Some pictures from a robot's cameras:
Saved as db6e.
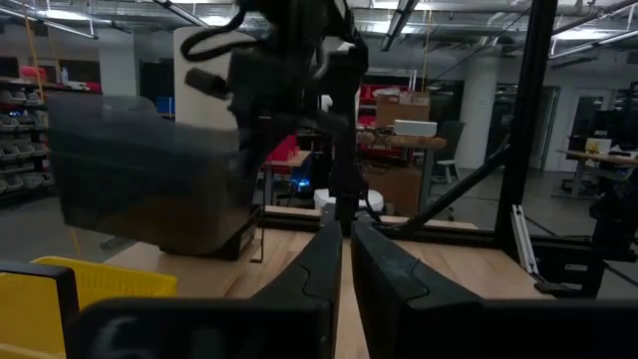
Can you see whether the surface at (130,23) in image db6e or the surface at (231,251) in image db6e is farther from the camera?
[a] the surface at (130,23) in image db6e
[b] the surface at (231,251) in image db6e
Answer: a
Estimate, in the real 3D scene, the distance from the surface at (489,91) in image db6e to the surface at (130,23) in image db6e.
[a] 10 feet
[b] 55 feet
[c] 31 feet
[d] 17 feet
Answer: d
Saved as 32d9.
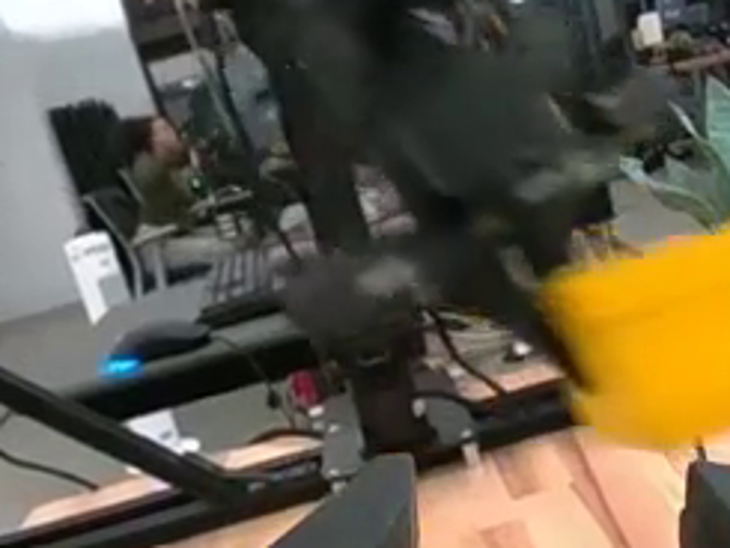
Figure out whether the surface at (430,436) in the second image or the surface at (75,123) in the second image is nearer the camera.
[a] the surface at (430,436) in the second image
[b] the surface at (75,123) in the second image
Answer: a
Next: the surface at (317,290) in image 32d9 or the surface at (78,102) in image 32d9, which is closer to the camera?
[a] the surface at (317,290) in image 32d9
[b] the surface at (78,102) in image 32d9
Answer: a
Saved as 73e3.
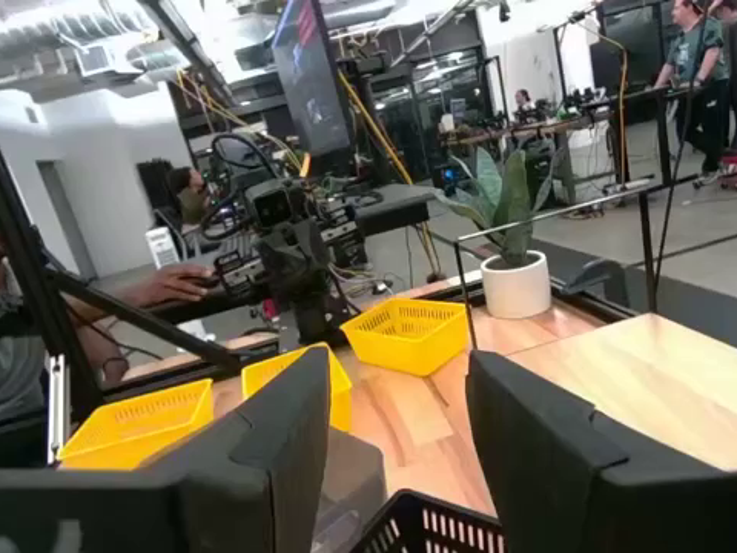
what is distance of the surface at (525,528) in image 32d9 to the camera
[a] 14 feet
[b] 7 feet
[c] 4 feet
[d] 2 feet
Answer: d
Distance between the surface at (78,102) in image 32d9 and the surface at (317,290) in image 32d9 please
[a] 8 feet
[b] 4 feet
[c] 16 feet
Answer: c
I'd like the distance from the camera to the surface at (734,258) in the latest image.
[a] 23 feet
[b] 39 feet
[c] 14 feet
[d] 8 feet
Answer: d
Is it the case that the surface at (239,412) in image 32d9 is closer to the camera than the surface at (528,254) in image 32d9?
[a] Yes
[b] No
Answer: b
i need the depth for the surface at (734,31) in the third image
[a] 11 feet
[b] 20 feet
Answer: a
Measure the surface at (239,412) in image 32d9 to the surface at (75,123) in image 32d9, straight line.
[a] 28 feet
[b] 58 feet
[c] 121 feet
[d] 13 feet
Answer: d
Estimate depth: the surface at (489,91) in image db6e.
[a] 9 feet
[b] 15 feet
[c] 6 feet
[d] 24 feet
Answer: b
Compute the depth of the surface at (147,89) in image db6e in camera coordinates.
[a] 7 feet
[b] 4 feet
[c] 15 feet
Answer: c
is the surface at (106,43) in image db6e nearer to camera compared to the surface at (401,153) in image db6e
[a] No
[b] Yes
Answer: a
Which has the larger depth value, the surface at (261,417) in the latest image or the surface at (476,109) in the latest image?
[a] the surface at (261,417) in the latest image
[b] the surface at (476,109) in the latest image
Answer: b
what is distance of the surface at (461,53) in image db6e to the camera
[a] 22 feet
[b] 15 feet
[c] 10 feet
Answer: b
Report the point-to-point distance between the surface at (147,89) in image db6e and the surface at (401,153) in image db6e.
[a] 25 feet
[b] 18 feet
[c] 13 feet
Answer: c
